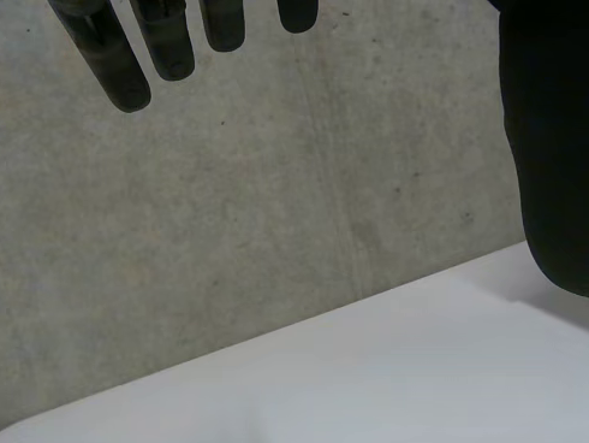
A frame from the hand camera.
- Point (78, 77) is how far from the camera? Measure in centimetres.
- Maybe 61.0 centimeters.
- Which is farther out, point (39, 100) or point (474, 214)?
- Looks like point (474, 214).
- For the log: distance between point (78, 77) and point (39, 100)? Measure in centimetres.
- Just about 5.6 centimeters.
